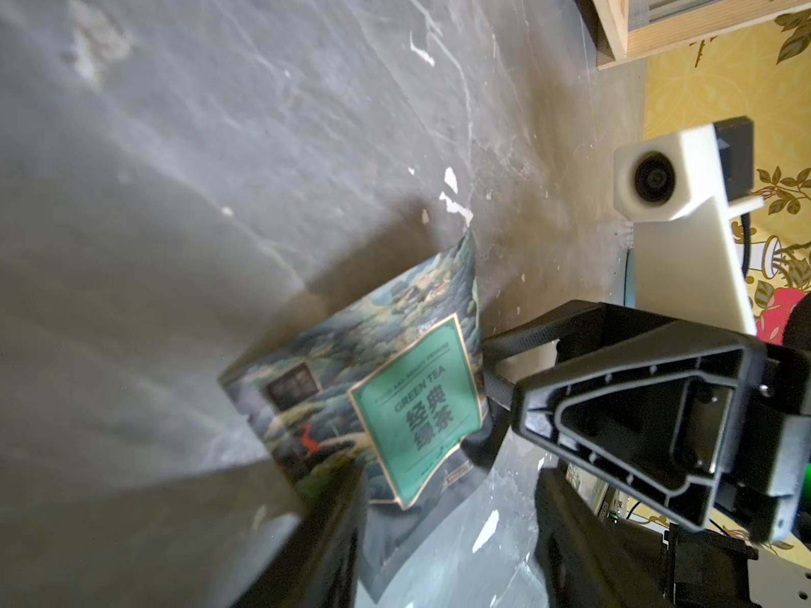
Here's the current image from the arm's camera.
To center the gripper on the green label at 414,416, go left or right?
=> left
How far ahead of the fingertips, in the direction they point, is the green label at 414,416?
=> 0.021 meters
